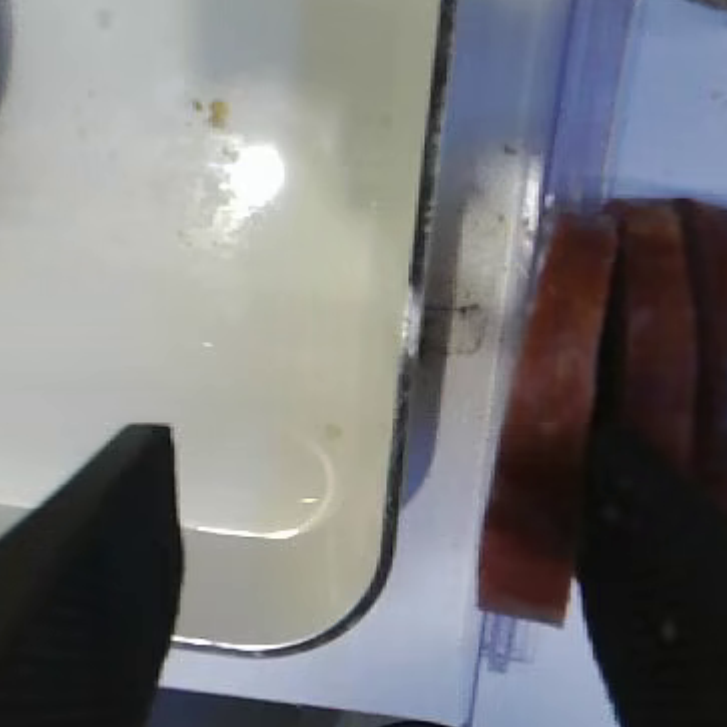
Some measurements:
<question>Operator question: how far should I jog the arm left/right and up/down to center on the tray at (173,241)? Use a full sentence.</question>
<answer>For the TCP to aim directly at the tray at (173,241), the required in-plane correction is 4.1 cm to the left and 0.1 cm up.</answer>
<question>What is the forward (approach-axis) distance from the jaw tips to the tray at (173,241)? Use a full sentence.</question>
<answer>The along-axis distance from the fingertips to the tray at (173,241) works out to 8.2 cm.</answer>
